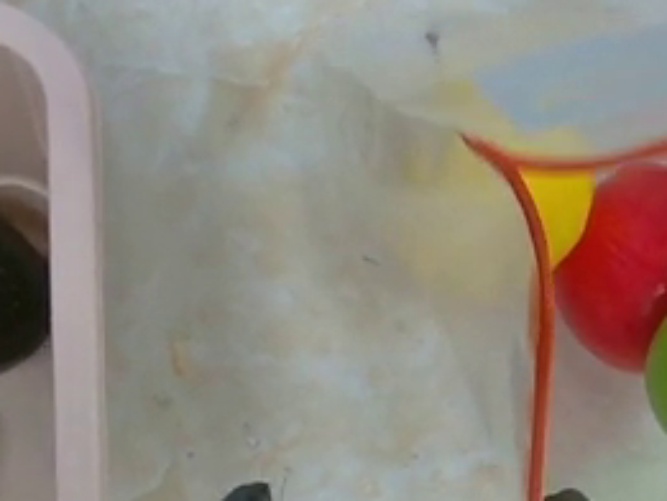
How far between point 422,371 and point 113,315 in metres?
0.130

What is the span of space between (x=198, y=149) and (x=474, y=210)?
0.122 meters

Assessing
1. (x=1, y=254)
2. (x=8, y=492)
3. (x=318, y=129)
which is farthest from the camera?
(x=318, y=129)

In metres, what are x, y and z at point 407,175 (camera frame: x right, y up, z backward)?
(0.033, 0.032, -0.445)

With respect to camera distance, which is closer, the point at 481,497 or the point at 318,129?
the point at 481,497

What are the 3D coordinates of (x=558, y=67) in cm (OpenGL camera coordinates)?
(10.4, 8.3, -46.7)

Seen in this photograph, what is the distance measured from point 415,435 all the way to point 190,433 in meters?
0.093

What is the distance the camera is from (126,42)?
442 mm

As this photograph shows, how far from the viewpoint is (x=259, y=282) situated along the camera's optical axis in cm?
42.3

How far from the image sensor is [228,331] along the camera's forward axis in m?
0.416

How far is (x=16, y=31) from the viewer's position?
0.282 meters

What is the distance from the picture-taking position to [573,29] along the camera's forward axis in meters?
0.476

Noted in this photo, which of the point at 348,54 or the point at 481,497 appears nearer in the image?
the point at 481,497

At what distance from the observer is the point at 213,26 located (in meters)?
0.450

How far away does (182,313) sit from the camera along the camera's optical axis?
0.415m

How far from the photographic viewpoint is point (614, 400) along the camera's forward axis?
1.398ft

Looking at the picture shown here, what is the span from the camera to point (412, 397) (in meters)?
0.419

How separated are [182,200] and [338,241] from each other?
0.067 m

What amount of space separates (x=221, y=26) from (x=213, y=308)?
0.405 ft

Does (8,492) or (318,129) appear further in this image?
(318,129)

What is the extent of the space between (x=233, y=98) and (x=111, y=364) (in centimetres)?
12.5

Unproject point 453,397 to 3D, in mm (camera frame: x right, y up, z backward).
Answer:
(52, -63, -422)

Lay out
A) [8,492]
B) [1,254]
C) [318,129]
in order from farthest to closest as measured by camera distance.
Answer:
[318,129], [8,492], [1,254]
